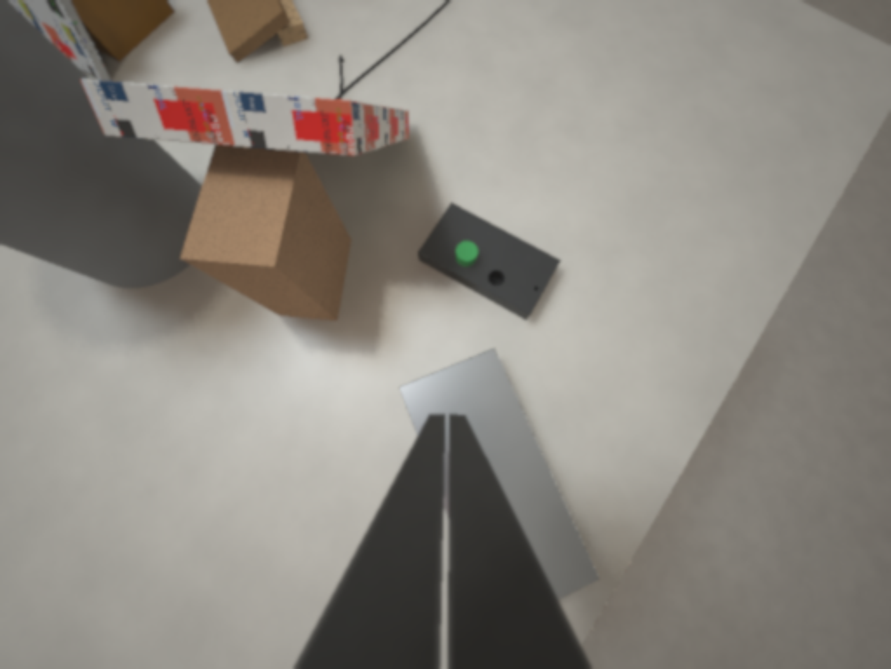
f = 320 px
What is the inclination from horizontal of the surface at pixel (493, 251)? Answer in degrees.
0
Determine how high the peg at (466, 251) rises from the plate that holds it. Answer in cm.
1.1
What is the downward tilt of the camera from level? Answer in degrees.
77
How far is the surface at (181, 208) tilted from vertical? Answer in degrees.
1
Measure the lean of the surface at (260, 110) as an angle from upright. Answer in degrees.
43
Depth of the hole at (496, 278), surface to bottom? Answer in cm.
1.6
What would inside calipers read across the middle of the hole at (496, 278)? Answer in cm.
1.6
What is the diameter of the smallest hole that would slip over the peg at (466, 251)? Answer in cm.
1.9
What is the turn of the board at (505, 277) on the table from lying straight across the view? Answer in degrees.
31
